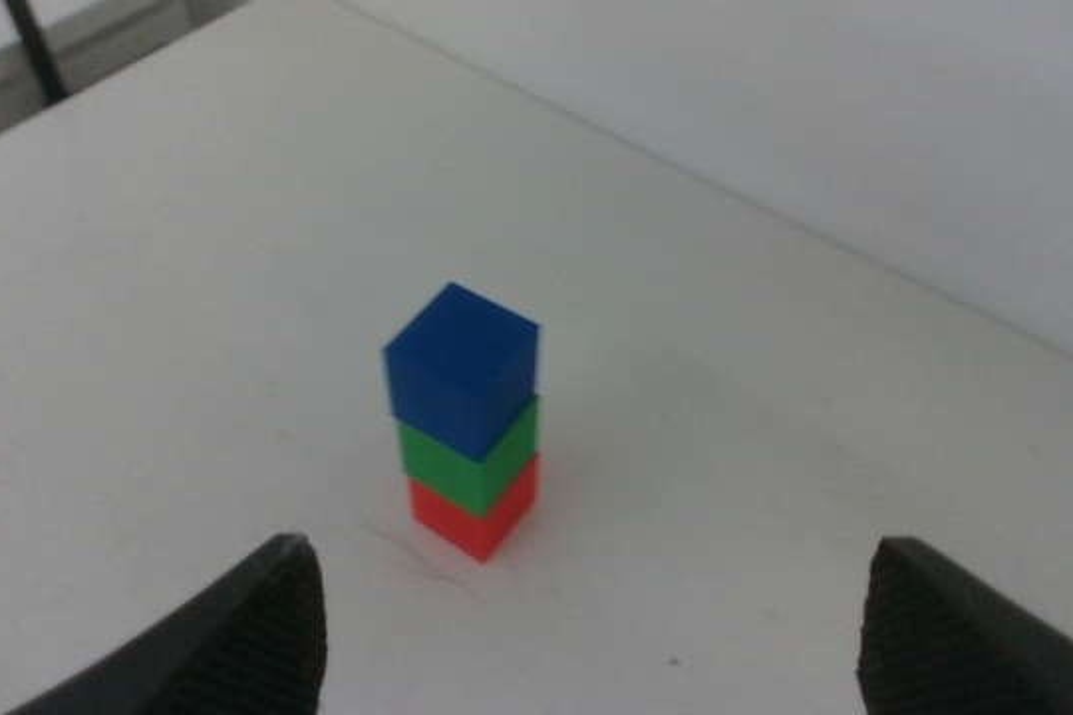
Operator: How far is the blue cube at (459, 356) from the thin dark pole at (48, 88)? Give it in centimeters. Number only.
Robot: 60.7
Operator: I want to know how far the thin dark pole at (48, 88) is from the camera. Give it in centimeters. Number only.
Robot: 78.7
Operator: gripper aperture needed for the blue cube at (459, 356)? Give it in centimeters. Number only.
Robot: 6.7
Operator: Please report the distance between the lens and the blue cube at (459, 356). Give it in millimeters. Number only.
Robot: 388
